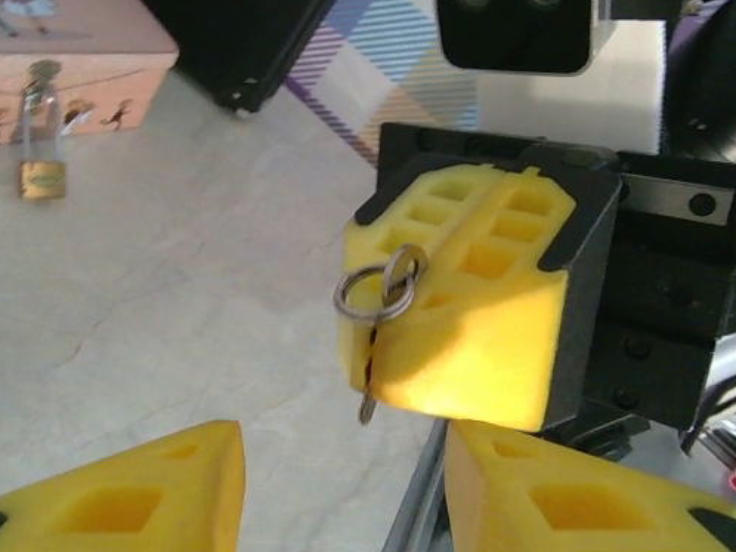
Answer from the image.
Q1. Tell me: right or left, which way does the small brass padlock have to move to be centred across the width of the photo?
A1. right

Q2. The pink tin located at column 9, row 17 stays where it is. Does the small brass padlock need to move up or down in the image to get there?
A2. up

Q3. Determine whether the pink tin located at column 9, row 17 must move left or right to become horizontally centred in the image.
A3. right

